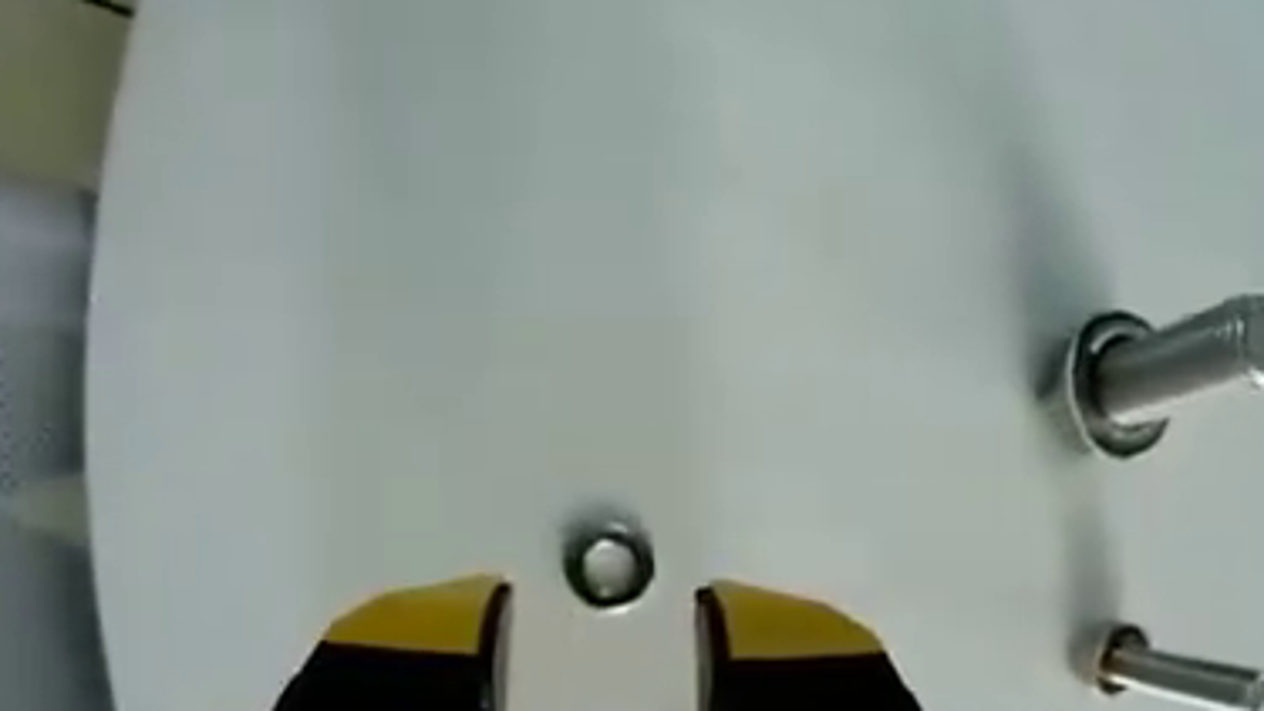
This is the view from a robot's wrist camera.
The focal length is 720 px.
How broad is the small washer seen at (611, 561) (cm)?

Approximately 1.8 centimeters

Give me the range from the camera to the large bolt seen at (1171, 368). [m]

Approximately 0.102 meters

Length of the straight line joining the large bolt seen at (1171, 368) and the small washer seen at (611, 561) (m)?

Approximately 0.123 meters

